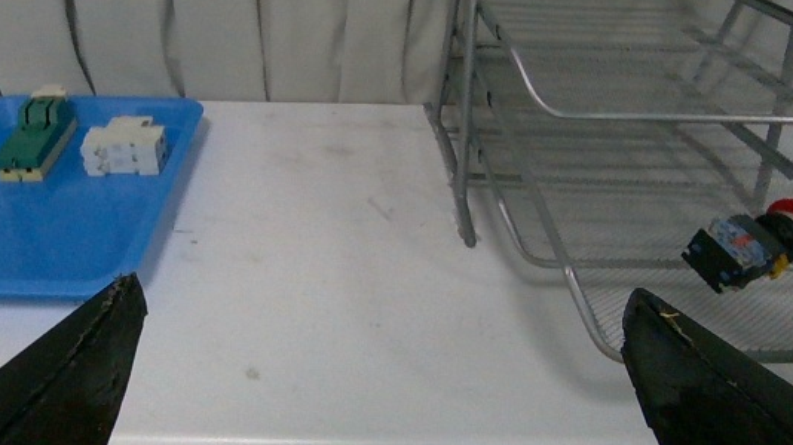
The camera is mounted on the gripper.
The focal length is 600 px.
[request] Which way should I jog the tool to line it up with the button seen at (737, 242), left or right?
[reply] Right.
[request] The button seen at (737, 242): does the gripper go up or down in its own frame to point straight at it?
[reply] Down.
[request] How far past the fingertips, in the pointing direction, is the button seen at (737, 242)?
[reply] 18.0 cm.
